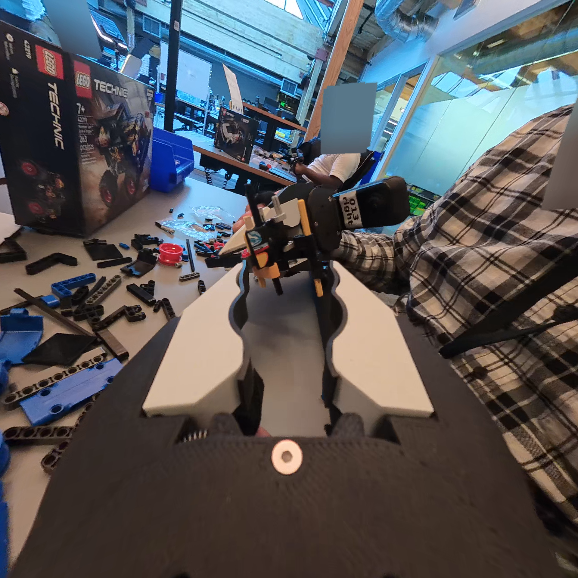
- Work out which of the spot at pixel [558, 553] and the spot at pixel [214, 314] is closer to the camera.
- The spot at pixel [214, 314].
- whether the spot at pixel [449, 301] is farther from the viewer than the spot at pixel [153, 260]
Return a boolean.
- False
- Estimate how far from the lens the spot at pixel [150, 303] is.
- About 26.6 centimetres.
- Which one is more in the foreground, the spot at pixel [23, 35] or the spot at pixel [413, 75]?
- The spot at pixel [23, 35].
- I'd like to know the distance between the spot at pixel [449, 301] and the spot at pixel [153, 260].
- About 36.9 centimetres.
